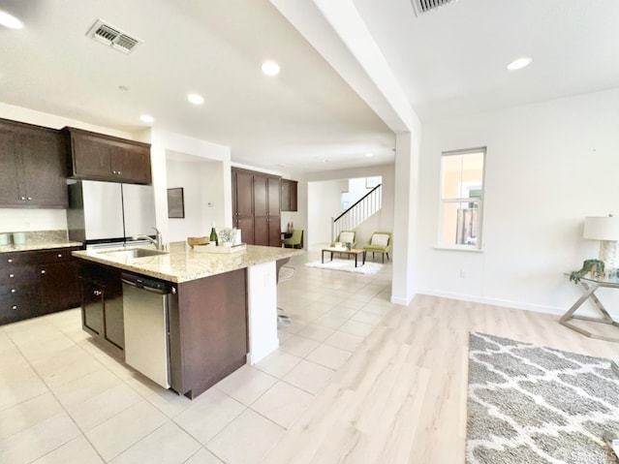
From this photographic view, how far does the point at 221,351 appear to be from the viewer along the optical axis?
6.40 ft

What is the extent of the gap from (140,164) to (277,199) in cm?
372

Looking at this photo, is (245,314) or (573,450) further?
(245,314)

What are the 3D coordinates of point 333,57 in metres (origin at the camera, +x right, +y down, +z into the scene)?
(0.17, -1.19, 1.74)

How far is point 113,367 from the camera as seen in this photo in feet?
7.09

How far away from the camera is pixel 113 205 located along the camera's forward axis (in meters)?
3.58

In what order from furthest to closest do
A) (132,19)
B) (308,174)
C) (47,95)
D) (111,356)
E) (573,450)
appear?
(308,174) > (47,95) > (111,356) > (132,19) > (573,450)

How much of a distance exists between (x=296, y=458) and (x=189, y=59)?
9.90ft

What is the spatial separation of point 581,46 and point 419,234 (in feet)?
8.30

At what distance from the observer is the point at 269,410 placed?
1682mm

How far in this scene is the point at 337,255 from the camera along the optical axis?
7.69 meters

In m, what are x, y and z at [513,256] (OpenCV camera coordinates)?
(2.73, 0.32, 3.41)

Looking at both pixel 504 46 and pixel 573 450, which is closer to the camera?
pixel 573 450

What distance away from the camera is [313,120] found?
373cm

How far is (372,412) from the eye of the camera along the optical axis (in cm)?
166

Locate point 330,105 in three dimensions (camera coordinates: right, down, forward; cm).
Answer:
(26, -158, 316)

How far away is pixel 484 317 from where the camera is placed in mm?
3155

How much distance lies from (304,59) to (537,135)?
10.1 feet

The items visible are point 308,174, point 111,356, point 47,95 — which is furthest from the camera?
point 308,174

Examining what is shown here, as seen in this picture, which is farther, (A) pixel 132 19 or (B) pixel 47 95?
(B) pixel 47 95

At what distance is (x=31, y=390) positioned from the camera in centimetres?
187

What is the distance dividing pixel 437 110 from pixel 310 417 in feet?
12.3

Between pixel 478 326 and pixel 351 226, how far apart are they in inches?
223
